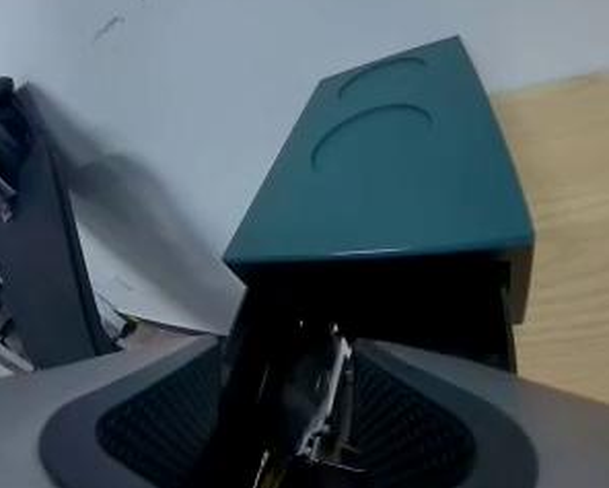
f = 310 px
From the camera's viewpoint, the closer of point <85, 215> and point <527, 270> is point <527, 270>.
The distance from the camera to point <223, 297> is 85.0 centimetres.
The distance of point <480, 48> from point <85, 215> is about 95.0 centimetres.
